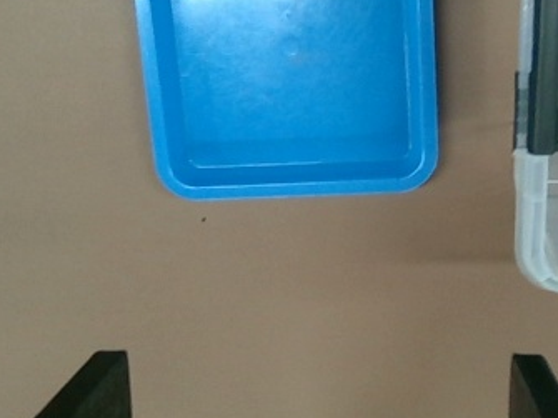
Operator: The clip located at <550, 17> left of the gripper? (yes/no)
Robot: no
